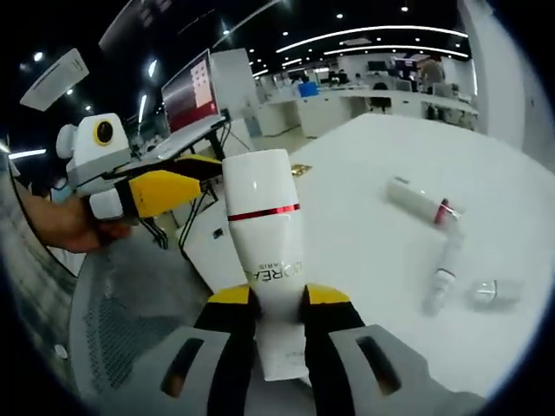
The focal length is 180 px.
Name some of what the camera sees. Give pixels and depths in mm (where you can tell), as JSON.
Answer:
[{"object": "small clear jar", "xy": [485, 290]}, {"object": "white table", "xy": [373, 164], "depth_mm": 439}, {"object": "mesh chair", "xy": [113, 330]}, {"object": "red band", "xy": [284, 209]}, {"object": "monitor", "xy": [186, 100], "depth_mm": 500}, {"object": "slim tube", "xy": [444, 269]}]

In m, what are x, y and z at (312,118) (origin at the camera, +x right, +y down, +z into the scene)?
(0.555, -1.428, 2.758)

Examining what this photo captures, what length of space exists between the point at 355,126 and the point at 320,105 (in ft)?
7.02

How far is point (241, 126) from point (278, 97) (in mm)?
1862

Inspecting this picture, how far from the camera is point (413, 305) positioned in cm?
15.5

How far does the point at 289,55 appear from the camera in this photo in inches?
178.62

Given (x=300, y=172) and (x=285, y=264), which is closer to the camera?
(x=285, y=264)

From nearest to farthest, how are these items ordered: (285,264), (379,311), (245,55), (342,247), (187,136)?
(285,264) < (379,311) < (342,247) < (187,136) < (245,55)

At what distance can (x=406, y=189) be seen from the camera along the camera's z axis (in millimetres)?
274

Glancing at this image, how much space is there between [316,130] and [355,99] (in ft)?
3.00

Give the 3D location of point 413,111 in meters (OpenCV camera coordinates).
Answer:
(1.611, -1.124, 1.549)

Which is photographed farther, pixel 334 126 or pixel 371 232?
pixel 334 126

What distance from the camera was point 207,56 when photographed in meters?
0.38

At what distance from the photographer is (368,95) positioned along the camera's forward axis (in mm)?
1952

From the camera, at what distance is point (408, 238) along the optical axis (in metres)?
0.24

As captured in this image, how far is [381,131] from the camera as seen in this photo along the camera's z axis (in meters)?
0.64

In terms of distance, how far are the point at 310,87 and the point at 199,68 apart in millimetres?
2828

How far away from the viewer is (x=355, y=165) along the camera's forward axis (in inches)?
17.69
